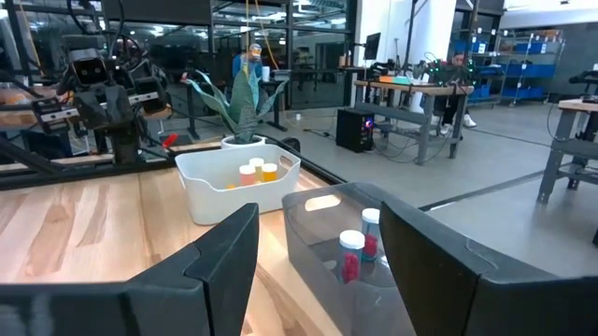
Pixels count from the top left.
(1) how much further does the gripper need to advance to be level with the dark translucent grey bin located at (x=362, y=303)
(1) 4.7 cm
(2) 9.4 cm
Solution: 2
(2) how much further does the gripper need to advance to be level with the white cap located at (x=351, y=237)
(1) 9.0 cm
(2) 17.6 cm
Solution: 2
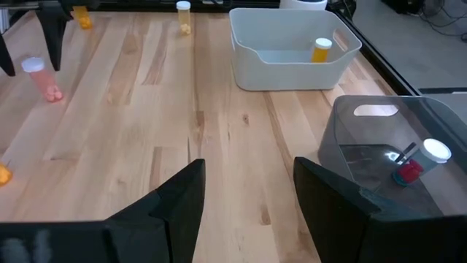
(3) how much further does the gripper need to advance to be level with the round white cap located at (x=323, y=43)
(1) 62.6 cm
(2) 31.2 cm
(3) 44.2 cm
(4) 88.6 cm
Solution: 2
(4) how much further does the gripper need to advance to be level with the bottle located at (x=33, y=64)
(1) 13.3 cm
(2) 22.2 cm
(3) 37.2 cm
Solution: 2
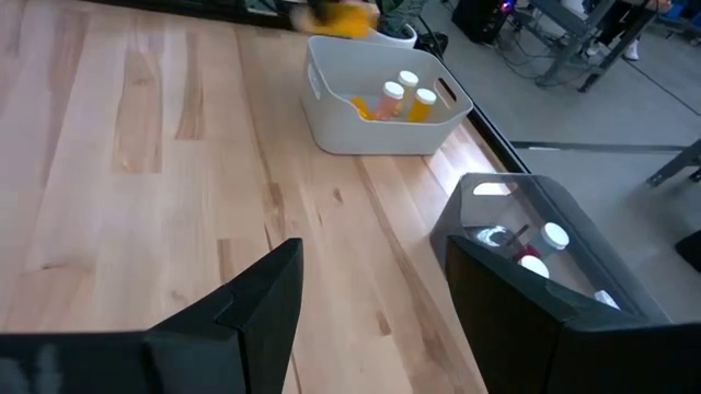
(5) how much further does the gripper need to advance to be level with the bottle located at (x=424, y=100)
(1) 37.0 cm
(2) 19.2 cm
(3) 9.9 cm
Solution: 1
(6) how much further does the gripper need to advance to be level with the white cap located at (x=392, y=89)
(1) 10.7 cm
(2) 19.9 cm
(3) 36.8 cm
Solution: 3
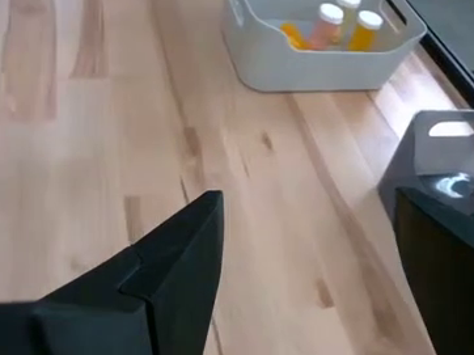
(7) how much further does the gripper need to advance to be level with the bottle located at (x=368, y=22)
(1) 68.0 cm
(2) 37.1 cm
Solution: 2
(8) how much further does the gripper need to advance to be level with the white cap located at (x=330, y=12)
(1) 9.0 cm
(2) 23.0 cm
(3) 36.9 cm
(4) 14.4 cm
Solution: 3
